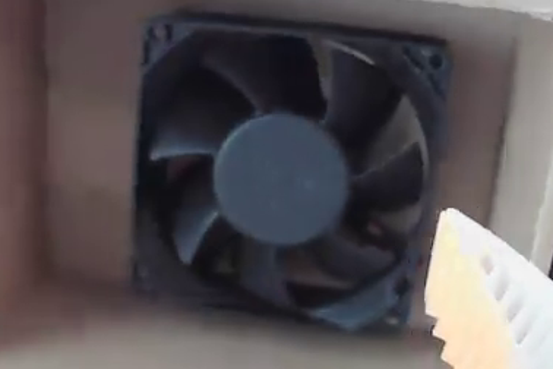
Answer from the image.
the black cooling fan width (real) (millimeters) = 91
